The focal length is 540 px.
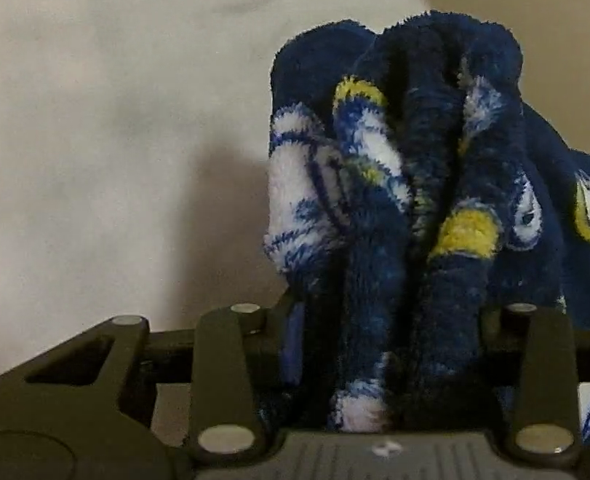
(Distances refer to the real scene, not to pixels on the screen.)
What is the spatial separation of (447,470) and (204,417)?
3.5cm

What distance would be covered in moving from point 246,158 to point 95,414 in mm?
238

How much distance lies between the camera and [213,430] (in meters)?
0.073

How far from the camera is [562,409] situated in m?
0.068

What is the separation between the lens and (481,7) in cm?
128.6

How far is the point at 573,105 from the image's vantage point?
4.037 feet

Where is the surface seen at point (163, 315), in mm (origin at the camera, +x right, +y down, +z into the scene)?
(-60, 35, 240)

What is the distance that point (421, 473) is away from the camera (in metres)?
0.062

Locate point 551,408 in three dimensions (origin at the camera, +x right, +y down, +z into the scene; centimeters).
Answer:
(3.5, 2.5, 6.9)

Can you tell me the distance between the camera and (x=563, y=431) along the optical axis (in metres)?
0.064

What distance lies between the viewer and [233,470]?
6.6 cm

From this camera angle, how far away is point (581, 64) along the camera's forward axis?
1181 mm
